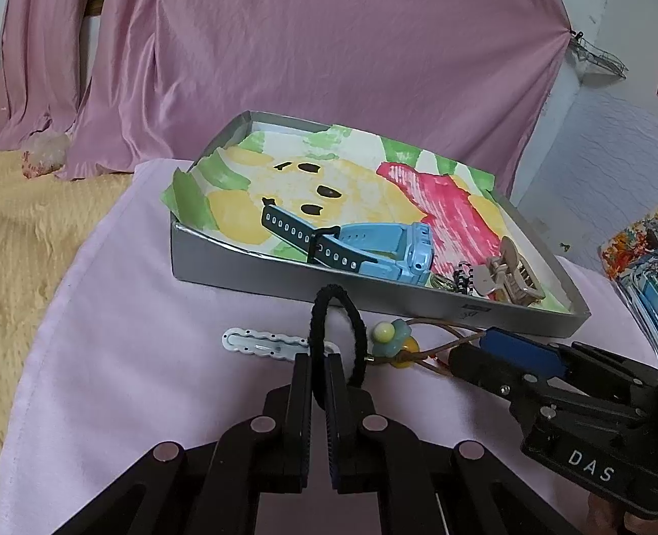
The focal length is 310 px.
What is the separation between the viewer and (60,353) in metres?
0.10

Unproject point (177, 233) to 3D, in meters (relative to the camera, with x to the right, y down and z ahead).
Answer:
(-0.074, -0.017, 0.140)

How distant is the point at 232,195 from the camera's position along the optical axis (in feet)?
0.73

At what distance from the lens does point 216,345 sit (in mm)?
139

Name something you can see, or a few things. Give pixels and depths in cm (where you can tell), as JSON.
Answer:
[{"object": "grey tray", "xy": [271, 276], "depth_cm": 15.6}, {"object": "black hair tie", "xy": [362, 332]}, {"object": "white snap clip", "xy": [261, 344], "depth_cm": 14.6}]

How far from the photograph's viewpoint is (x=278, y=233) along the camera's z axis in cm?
20.4

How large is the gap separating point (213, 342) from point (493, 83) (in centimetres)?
117.0

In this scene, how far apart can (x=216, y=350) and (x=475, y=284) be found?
0.20 meters

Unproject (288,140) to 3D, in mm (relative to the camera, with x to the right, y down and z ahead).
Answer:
(-44, -144, 331)

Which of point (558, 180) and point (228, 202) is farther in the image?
point (558, 180)

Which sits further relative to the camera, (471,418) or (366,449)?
(471,418)

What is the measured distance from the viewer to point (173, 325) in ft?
0.46

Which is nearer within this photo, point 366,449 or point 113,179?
point 366,449

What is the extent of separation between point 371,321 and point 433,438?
0.08 meters

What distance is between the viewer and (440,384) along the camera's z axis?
160 mm

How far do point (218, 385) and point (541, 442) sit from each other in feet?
0.44

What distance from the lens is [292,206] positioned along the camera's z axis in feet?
0.80

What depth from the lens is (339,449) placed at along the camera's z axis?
6.8 centimetres
